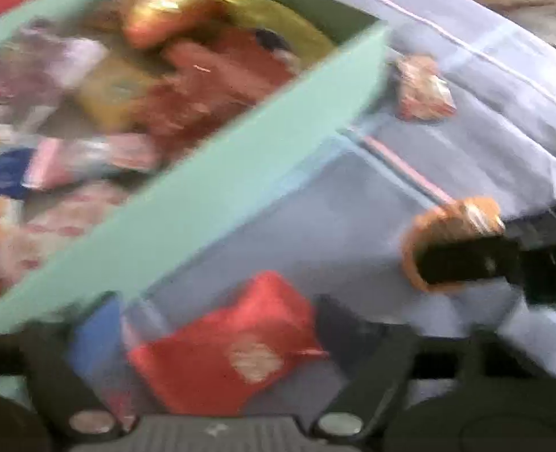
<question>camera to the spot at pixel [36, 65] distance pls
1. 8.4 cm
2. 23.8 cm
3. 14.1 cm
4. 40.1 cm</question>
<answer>2</answer>
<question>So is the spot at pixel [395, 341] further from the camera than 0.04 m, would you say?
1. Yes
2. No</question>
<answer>1</answer>
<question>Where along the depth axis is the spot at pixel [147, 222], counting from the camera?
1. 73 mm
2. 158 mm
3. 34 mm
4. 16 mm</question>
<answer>2</answer>
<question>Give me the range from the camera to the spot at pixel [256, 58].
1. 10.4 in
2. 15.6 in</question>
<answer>1</answer>
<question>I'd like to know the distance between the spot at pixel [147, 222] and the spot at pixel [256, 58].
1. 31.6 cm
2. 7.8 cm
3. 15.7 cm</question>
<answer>3</answer>
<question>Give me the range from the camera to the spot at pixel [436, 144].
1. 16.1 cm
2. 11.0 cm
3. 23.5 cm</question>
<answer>3</answer>
